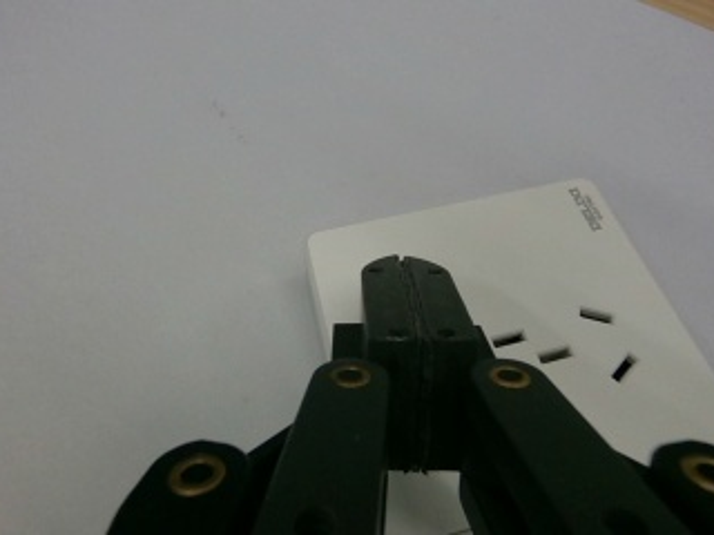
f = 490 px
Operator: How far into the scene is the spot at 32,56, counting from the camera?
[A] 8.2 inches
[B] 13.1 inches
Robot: [A] 8.2 inches
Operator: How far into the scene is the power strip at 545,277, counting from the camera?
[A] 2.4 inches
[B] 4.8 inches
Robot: [B] 4.8 inches
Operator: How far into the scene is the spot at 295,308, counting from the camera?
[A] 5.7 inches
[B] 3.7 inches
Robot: [A] 5.7 inches
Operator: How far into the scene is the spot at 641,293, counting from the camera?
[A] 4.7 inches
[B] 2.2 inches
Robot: [A] 4.7 inches
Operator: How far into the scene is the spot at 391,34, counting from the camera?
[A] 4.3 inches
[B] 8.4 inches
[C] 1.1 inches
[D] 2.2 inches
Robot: [B] 8.4 inches
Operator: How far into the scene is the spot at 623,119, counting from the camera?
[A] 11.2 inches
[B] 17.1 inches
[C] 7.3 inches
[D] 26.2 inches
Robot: [C] 7.3 inches
